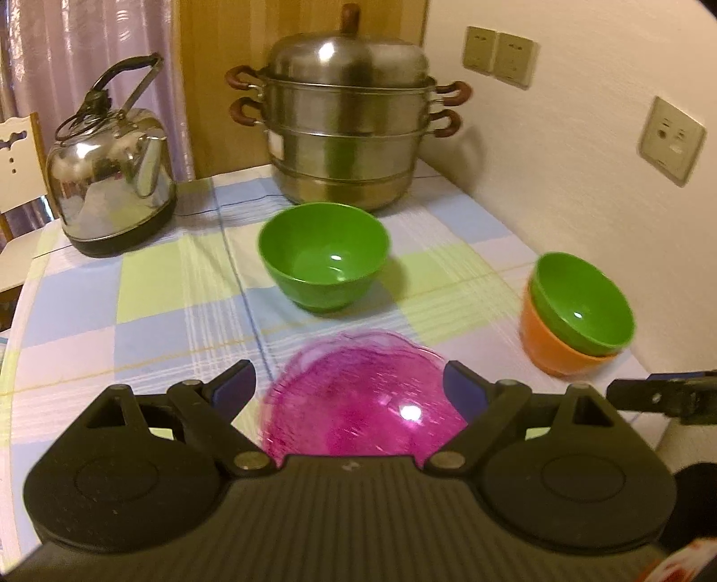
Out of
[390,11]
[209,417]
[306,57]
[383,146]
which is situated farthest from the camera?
[390,11]

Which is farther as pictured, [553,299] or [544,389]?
[553,299]

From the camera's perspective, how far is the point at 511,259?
487mm

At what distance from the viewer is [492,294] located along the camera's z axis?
0.430 m

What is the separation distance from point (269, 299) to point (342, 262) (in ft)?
0.341

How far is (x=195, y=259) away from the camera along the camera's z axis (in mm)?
441

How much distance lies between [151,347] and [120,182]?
9.46 inches

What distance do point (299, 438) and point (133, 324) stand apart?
0.253 m

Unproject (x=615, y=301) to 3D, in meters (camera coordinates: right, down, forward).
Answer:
(0.326, 0.022, 0.313)

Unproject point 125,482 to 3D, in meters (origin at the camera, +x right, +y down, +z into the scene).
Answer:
(-0.043, 0.038, 0.044)

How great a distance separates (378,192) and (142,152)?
1.139 ft

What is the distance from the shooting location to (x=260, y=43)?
0.473 metres

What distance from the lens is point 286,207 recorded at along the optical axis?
54.0 centimetres

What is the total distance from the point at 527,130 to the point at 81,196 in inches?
27.51

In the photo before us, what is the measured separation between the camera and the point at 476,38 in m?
0.460

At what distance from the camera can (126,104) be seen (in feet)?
1.101

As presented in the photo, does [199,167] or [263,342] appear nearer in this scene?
[263,342]

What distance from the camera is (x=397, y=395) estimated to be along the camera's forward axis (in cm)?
29.6

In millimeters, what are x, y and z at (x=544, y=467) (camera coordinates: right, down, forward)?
(39, 37, 51)

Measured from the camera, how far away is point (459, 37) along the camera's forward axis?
0.499 meters

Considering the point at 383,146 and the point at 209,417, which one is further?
the point at 383,146

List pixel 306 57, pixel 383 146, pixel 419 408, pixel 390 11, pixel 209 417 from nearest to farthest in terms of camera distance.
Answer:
1. pixel 209 417
2. pixel 419 408
3. pixel 306 57
4. pixel 383 146
5. pixel 390 11

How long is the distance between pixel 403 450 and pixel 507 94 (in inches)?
21.98
